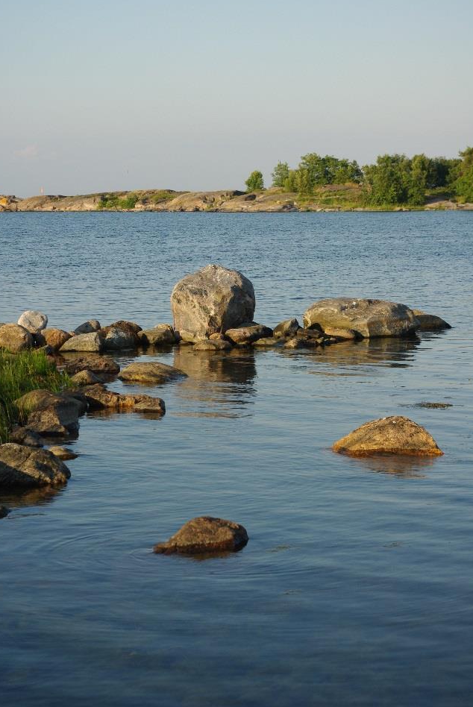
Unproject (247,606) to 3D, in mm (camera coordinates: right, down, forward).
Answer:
(106, 2495, 9263)

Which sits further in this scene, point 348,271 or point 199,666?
point 348,271

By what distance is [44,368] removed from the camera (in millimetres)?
20981

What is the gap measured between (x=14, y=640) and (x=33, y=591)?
109 centimetres

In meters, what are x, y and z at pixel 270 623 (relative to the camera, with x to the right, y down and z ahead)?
(0.32, 2.55, 8.88)

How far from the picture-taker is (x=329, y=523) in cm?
1164

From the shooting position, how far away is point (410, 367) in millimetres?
23558

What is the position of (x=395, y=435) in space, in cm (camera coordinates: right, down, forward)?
(252, 130, 1495)

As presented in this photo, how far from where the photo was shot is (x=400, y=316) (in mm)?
29362

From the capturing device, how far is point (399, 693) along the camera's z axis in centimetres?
758

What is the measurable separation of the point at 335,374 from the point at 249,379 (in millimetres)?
2097

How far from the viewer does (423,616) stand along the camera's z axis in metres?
8.99

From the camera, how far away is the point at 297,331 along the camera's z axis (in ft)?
94.9

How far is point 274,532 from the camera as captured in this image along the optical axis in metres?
11.3

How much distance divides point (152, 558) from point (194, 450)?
4.88 m

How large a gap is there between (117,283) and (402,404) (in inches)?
1183

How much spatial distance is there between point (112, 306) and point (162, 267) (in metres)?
20.2

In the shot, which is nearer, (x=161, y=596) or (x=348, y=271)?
(x=161, y=596)

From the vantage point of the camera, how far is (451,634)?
8601 millimetres

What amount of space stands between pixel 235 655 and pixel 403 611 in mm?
1853

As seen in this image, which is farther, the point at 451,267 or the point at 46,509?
the point at 451,267

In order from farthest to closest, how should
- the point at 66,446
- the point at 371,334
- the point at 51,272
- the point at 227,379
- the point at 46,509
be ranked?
the point at 51,272, the point at 371,334, the point at 227,379, the point at 66,446, the point at 46,509

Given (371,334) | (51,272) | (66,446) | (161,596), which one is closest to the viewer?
(161,596)
